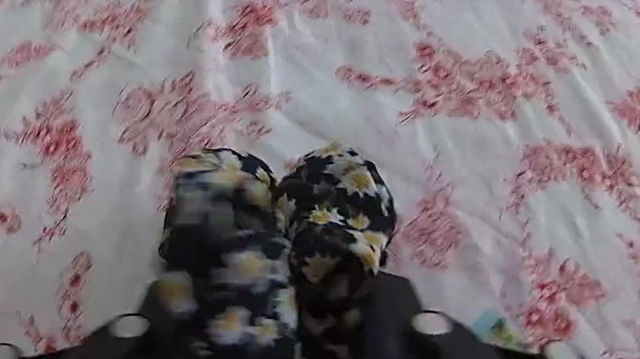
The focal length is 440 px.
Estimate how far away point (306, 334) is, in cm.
8.8
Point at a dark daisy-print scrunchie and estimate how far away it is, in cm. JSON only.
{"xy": [269, 265], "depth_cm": 8.0}
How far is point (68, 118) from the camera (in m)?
0.172
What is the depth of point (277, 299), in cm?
7.8
